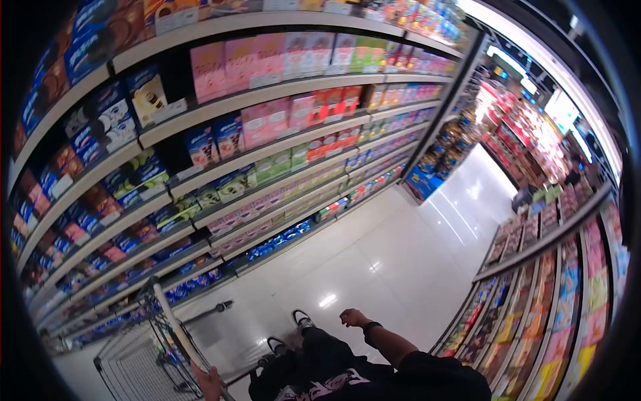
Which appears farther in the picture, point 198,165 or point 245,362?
point 245,362

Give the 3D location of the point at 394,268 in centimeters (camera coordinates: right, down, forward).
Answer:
(54.9, 52.6, 144.3)

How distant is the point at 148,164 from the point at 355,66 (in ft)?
2.437

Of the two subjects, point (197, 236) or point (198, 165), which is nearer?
point (198, 165)

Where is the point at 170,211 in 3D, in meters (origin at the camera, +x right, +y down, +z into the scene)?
(-0.560, 0.046, 0.607)

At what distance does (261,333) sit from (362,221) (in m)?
1.119

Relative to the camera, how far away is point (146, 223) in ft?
1.792

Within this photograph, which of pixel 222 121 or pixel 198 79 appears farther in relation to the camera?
pixel 222 121

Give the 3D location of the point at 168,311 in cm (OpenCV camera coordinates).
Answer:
(-44.2, 32.2, 40.1)

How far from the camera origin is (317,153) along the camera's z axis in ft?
3.036

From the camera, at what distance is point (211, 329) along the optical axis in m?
1.043

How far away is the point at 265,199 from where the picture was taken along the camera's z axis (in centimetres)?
94.6

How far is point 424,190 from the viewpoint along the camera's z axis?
177.5 cm

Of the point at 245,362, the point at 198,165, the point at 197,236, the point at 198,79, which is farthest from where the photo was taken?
the point at 245,362

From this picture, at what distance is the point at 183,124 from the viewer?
0.392m

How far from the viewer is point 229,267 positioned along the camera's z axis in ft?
3.880

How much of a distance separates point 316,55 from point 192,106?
38.0 centimetres

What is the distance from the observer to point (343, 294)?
1.391 metres

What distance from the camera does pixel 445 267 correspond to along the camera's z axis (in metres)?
1.562

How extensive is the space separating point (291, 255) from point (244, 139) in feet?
3.297

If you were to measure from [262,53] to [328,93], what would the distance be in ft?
1.067

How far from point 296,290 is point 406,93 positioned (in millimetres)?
1423

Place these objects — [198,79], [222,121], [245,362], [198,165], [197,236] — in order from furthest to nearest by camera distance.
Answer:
[245,362], [197,236], [198,165], [222,121], [198,79]
